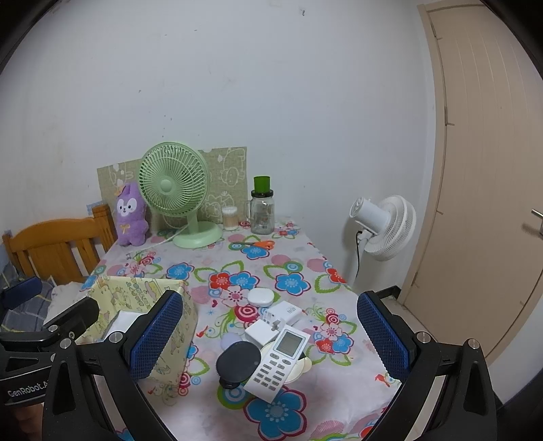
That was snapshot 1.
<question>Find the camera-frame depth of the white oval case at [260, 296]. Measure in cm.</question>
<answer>40.5 centimeters.</answer>
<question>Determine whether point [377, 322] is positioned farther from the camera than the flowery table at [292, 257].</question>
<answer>No.</answer>
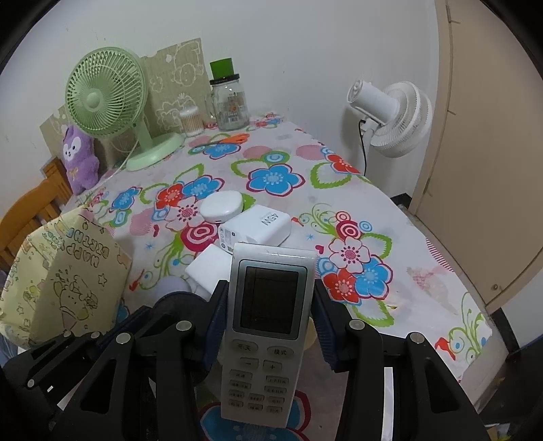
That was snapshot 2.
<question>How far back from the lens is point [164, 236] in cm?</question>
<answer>24.3 centimeters.</answer>
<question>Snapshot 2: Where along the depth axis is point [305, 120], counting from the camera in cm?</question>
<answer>64.8 centimeters.</answer>
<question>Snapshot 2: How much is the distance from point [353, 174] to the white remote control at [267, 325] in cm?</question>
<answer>25.9 centimeters.</answer>
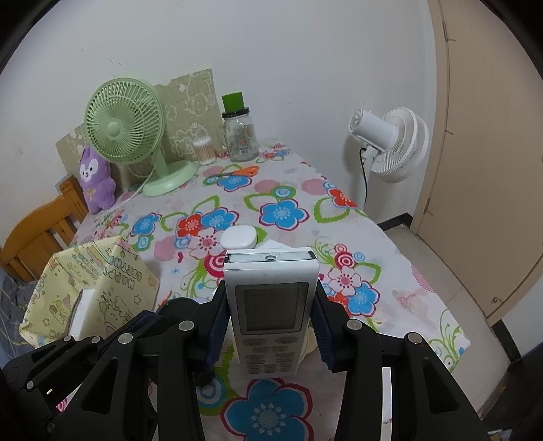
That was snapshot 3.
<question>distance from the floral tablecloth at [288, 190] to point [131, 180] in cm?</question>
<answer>54.7 centimeters.</answer>
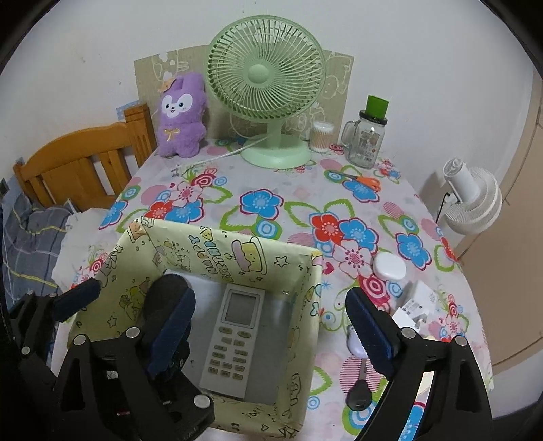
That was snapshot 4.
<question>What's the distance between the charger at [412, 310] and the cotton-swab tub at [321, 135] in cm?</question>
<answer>44.7 centimeters.</answer>
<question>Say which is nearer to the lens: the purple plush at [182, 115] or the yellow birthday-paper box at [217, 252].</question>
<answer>The yellow birthday-paper box.</answer>
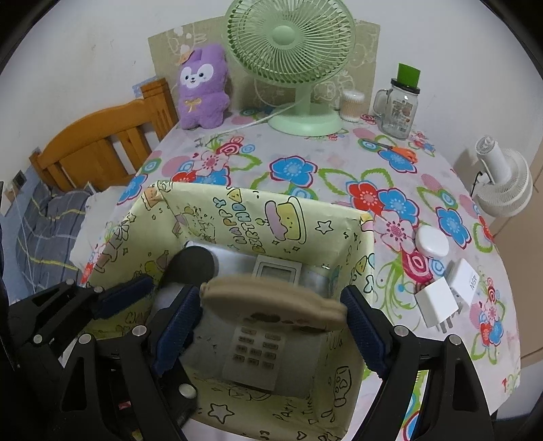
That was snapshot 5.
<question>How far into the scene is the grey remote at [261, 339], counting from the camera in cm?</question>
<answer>15.4 centimeters.</answer>
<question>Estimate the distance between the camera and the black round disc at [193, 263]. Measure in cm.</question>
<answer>20.4 centimeters.</answer>
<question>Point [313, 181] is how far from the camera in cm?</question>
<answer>30.5 centimeters.</answer>
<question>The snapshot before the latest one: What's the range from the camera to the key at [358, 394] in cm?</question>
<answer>16.3 centimeters.</answer>
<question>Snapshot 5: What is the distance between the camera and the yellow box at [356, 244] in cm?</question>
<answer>13.9 centimeters.</answer>
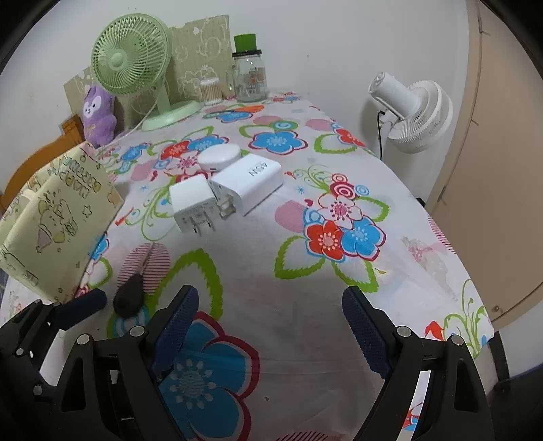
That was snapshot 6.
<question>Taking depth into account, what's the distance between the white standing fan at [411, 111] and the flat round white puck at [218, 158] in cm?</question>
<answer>60.3 centimeters.</answer>
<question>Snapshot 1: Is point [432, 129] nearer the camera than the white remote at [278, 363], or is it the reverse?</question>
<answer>The white remote at [278, 363].</answer>
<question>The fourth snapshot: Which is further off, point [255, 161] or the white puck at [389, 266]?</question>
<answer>Point [255, 161].</answer>
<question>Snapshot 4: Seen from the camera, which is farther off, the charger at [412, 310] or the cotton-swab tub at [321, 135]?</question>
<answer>The cotton-swab tub.</answer>
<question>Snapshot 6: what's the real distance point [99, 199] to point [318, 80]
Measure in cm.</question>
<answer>67.8 centimeters.</answer>
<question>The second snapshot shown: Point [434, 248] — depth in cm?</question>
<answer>17.8 centimeters.</answer>
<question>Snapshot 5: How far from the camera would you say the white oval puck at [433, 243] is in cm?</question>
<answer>21.0 centimeters.</answer>
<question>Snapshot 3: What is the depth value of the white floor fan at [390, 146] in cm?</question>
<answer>56.5 centimeters.</answer>
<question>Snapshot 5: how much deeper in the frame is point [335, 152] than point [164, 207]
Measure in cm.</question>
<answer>16.9 centimeters.</answer>
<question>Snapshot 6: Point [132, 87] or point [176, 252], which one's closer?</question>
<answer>Point [176, 252].</answer>
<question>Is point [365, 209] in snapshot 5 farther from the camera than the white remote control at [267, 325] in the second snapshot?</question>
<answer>Yes.</answer>
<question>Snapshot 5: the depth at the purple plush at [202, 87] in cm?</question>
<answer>36.8 centimeters.</answer>
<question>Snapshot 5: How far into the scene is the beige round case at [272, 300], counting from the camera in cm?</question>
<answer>10.7 centimeters.</answer>
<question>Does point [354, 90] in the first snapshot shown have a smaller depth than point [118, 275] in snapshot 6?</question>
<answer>No.</answer>
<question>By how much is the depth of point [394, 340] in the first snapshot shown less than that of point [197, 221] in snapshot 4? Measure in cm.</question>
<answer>26.3 centimeters.</answer>
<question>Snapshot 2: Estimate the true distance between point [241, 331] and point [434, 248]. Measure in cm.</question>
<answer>21.4 centimeters.</answer>
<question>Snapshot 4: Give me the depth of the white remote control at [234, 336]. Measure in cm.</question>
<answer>18.7 centimeters.</answer>
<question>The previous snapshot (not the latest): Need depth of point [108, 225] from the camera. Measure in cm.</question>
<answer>27.8 centimeters.</answer>
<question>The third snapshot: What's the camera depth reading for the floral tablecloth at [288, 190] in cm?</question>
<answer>39.9 centimeters.</answer>
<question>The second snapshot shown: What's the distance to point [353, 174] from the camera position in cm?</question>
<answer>28.3 centimeters.</answer>
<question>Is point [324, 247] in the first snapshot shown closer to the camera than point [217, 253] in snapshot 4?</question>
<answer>No.</answer>
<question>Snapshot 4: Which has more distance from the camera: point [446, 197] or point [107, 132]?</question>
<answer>Point [446, 197].</answer>
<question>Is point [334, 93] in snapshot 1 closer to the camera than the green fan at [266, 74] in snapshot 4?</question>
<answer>No.</answer>
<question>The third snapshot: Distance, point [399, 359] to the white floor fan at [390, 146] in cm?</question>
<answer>70.0 centimeters.</answer>
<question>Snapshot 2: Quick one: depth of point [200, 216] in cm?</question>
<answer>26.0 centimeters.</answer>
